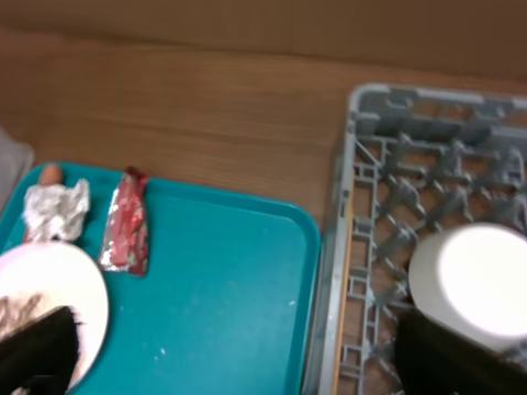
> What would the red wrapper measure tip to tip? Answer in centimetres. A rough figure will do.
12
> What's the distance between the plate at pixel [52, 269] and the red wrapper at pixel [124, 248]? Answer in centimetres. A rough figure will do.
10
